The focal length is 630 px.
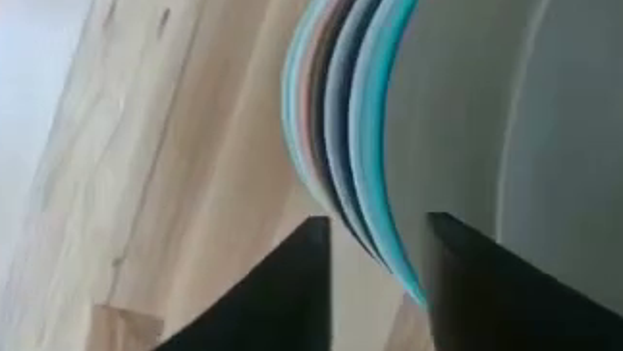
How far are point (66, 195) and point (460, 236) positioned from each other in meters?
0.281

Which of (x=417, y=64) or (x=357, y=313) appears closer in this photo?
(x=417, y=64)

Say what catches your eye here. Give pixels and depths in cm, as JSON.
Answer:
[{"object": "grey-taupe bowl", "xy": [620, 70], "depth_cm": 17.1}]

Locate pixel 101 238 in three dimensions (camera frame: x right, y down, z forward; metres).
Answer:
(-0.113, 0.033, 0.339)

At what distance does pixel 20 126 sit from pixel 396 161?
0.789 feet

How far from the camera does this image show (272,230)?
36.0 cm

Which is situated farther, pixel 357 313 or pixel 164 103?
pixel 357 313

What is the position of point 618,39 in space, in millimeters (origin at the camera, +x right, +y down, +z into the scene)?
(85, -38, 170)

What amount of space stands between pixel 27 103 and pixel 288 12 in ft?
0.475

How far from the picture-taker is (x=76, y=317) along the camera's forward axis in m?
0.344

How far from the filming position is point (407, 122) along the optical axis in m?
0.147

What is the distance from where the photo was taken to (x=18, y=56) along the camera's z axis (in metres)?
0.314

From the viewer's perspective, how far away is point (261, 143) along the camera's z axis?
1.148ft

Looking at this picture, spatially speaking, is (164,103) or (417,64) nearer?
(417,64)

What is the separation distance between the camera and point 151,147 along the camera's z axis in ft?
1.105

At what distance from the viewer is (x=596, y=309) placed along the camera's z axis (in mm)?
70

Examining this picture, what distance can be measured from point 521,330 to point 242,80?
0.289 m

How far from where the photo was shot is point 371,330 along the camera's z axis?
0.385 m
